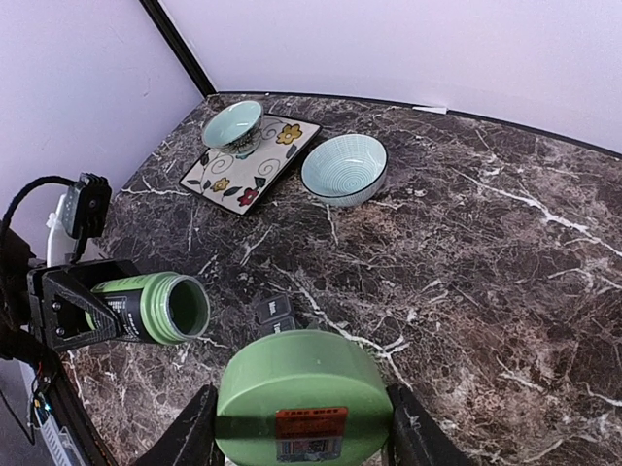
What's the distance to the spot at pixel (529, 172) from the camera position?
36 cm.
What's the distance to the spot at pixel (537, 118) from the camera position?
40 cm.
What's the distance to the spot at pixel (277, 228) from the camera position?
46 cm.
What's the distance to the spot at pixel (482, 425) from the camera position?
24 cm.
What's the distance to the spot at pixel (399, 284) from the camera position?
35 cm.
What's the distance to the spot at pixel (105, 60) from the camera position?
63 cm.
